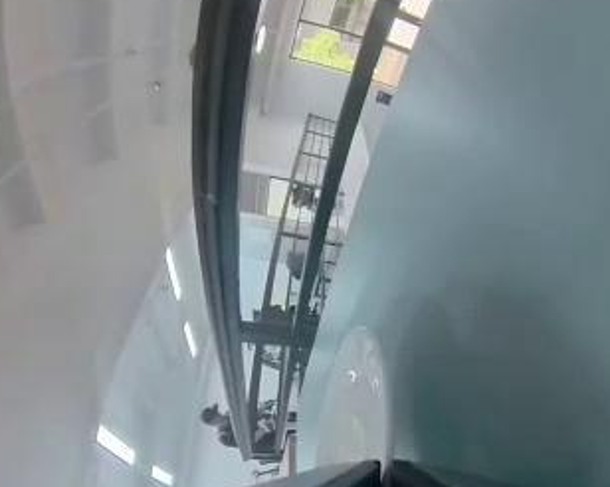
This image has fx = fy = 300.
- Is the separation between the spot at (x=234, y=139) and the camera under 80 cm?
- yes
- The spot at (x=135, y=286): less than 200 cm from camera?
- no
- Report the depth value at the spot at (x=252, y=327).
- 88.6 cm
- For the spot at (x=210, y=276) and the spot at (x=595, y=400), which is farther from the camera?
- the spot at (x=210, y=276)
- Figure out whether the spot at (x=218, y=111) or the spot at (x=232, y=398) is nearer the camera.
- the spot at (x=218, y=111)
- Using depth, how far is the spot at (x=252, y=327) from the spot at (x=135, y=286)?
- 256.7 cm
